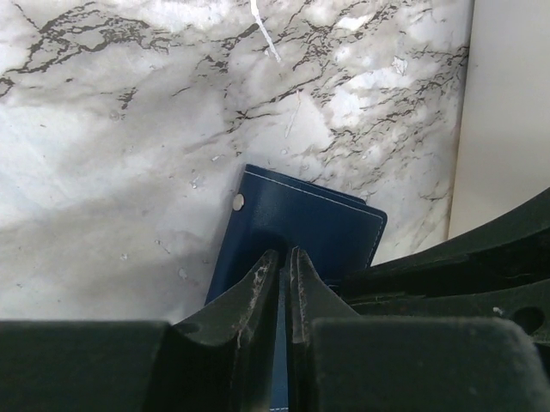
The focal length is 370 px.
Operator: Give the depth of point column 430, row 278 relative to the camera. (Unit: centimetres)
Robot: 13.6 centimetres
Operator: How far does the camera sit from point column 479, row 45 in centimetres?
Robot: 20.0 centimetres
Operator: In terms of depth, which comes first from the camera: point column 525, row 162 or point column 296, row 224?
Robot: point column 296, row 224
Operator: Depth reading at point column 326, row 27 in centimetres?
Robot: 15.5 centimetres
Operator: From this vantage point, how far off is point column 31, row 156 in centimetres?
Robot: 11.3 centimetres
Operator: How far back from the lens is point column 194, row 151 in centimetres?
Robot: 13.8 centimetres
